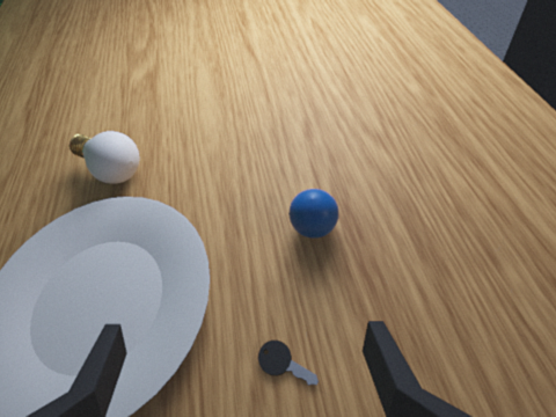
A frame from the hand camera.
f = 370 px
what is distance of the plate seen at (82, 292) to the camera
32.1 cm
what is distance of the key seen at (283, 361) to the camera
27.0 cm
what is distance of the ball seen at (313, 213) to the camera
30.1 cm
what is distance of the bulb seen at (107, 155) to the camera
36.0 cm
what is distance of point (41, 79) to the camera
56.6 cm
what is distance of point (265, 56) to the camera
51.5 cm
